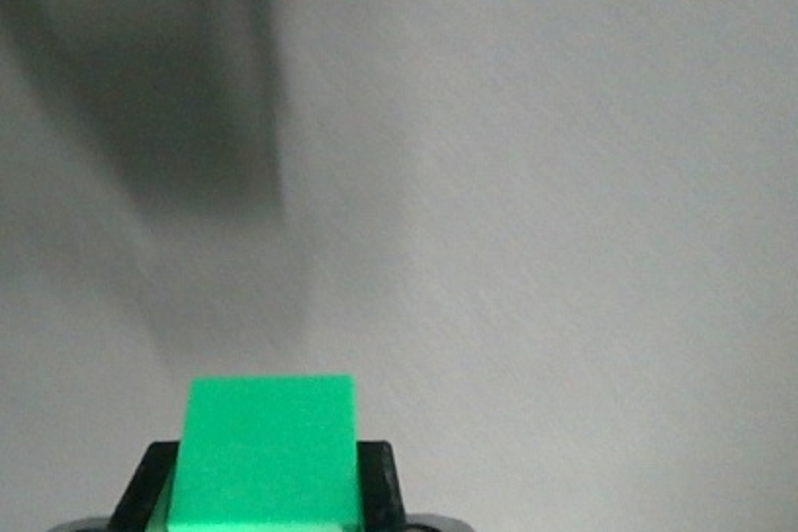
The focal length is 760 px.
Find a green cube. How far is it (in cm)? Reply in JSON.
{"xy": [266, 486], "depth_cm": 13.8}
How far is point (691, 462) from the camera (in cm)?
27.7
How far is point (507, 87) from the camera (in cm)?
16.7
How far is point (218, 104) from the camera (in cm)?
16.8
